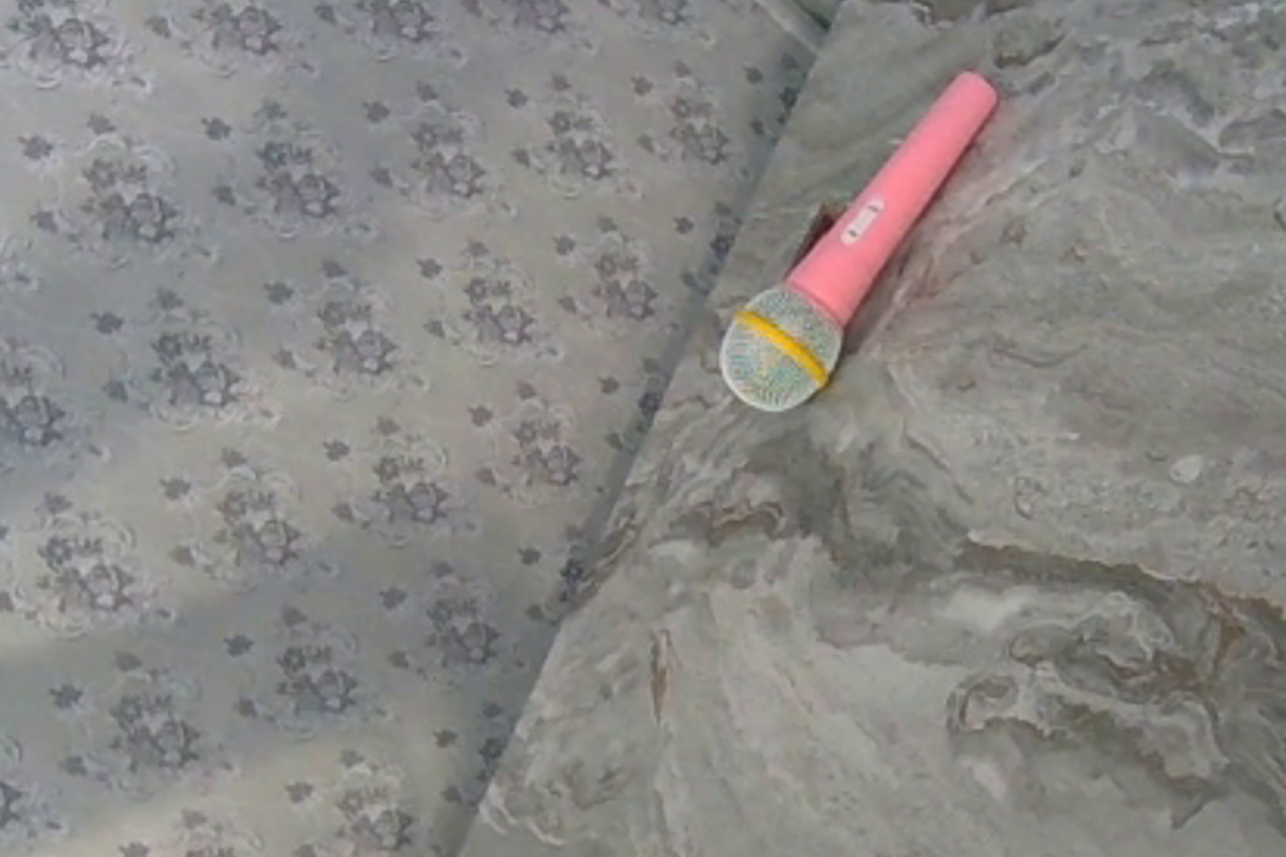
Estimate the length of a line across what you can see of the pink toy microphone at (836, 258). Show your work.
True size ≈ 15.7 cm
Endpoints: (747, 403), (925, 114)
Apparent size = √((925 - 747)² + (403 - 114)²) = 339 px
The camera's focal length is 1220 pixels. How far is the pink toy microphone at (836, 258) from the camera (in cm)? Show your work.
Distance from the camera = focal length · true size / apparent size = 1220 · 15.7 / 339 = 56.5 cm
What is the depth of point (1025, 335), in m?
0.472
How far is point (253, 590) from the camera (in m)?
0.642
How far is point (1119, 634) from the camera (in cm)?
37.4
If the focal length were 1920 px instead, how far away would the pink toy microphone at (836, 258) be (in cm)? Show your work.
Distance from the camera = focal length · true size / apparent size = 1920 · 15.7 / 339 = 88.9 cm
